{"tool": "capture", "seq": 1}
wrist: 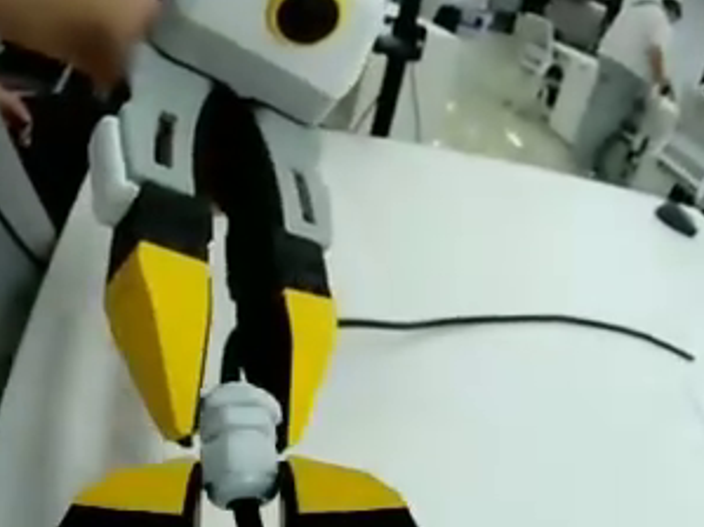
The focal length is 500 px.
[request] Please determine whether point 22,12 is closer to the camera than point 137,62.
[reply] No
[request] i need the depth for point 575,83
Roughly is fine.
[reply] About 4.00 metres
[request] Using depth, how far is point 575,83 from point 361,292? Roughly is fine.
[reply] About 4.44 metres
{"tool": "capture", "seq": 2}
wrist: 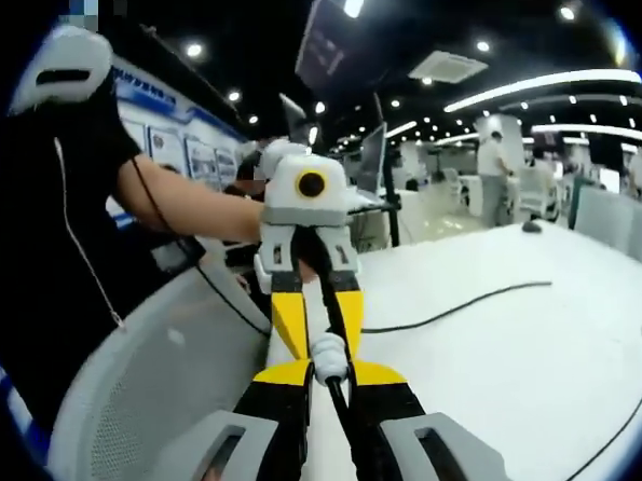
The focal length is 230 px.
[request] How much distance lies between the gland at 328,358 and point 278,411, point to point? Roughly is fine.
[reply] About 0.05 metres
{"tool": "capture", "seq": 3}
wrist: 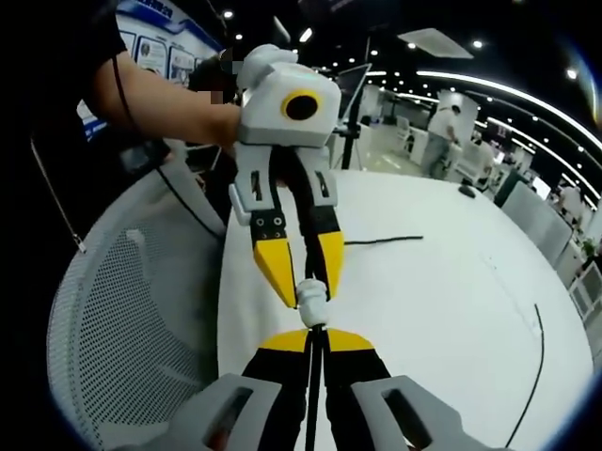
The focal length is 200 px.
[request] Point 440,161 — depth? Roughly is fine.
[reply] About 3.14 metres
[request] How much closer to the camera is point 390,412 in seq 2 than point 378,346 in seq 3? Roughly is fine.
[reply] 0.15 metres
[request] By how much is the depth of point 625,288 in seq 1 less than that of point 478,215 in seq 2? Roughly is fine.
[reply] 3.09 metres
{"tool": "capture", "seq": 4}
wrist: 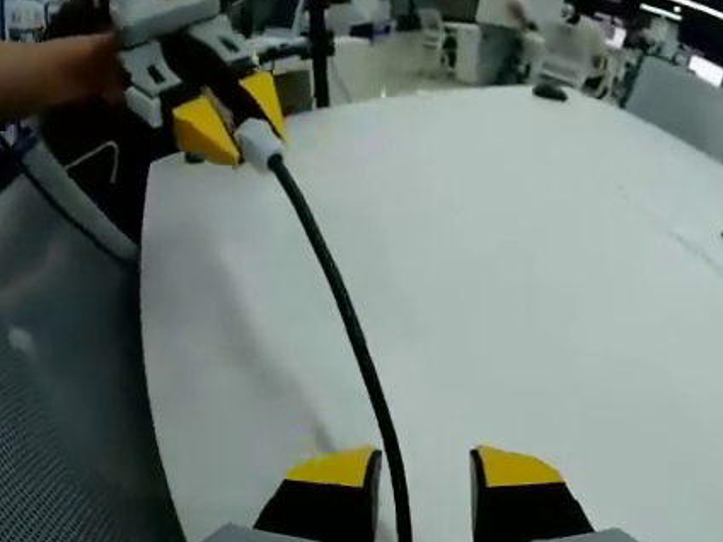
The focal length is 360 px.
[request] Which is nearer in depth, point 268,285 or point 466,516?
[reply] Point 466,516
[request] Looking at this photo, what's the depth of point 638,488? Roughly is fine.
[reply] About 0.14 metres
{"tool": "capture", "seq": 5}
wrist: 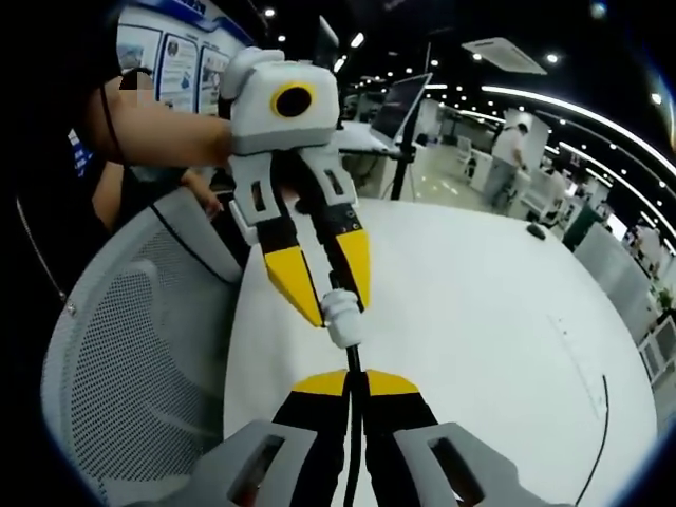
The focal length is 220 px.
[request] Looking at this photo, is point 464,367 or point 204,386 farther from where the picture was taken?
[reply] Point 464,367
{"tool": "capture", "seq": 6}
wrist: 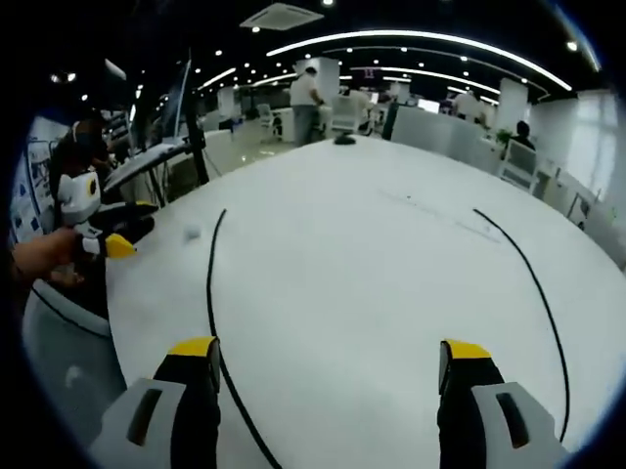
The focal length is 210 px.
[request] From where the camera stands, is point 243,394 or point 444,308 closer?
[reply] Point 243,394
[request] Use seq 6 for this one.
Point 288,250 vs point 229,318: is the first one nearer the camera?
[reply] No
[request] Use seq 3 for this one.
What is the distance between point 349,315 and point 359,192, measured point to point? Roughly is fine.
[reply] About 0.38 metres
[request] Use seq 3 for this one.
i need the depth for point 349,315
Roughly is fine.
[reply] About 0.25 metres
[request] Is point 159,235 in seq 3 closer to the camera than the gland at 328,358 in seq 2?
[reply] No
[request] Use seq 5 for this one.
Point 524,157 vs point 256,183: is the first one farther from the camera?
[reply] Yes
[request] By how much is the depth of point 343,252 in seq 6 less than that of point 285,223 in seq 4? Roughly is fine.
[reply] 0.07 metres
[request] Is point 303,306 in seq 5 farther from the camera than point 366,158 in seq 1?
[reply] No
